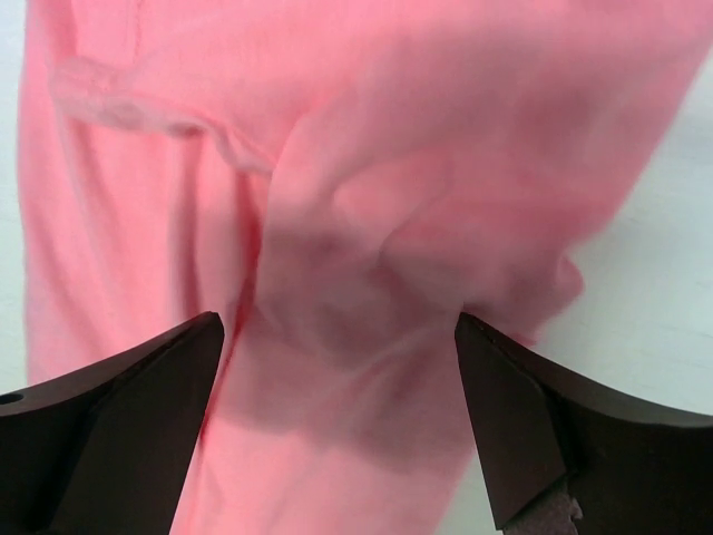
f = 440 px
What's the approach distance from the fingertips to the pink cloth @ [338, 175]? In mm, please. Just the number.
=> 30
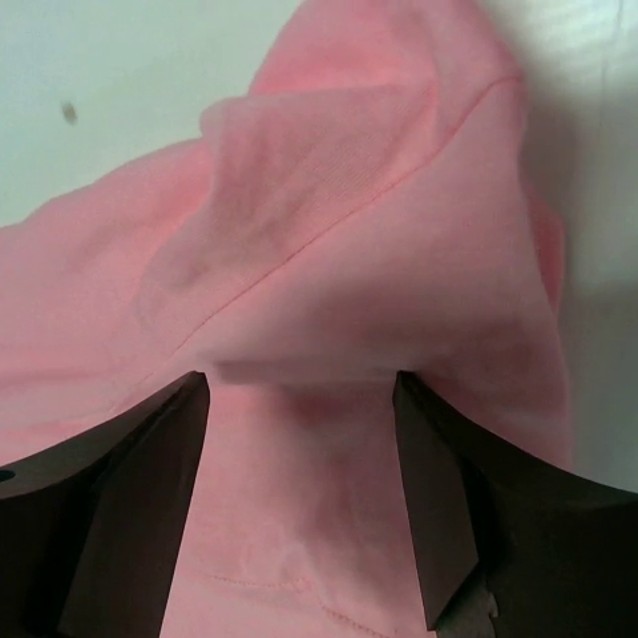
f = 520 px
What's the approach distance from the fingertips to the pink cloth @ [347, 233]? In mm, please. Just the number.
=> 21
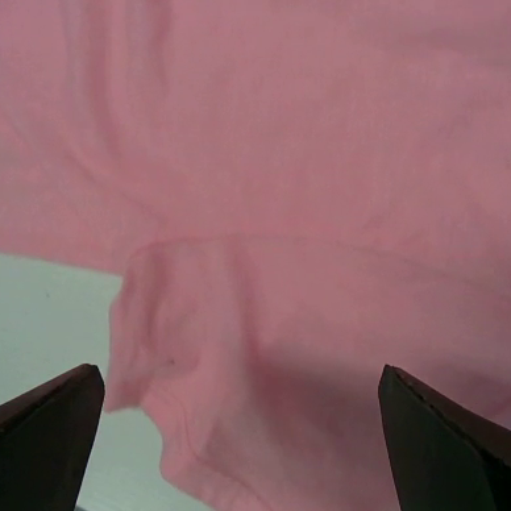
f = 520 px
What's the approach distance from the fingertips to the pink cloth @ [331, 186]? In mm, please. Just the number.
=> 92
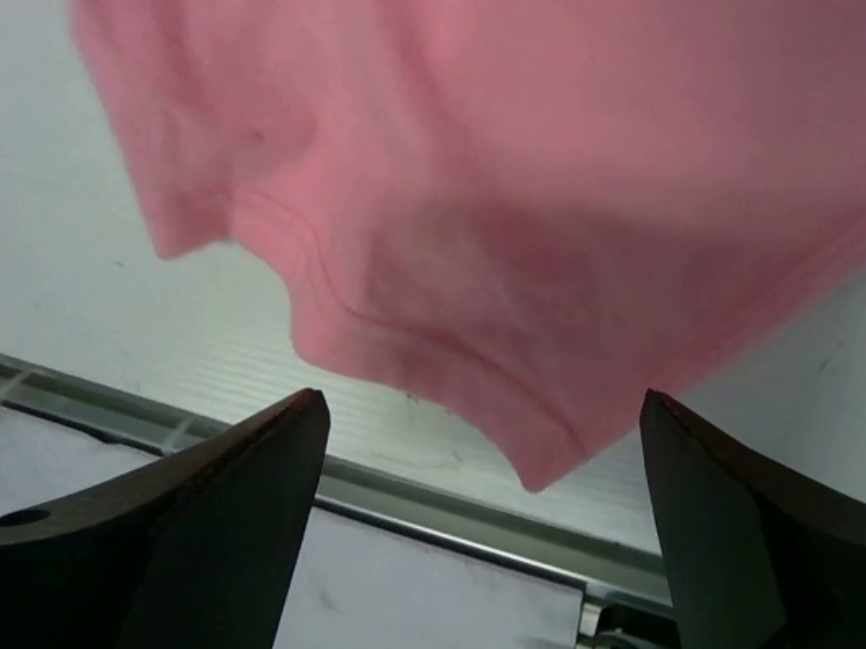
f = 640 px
What's the approach distance from the fingertips to the pink cloth @ [540, 170]? In mm, please. Just the number.
=> 37
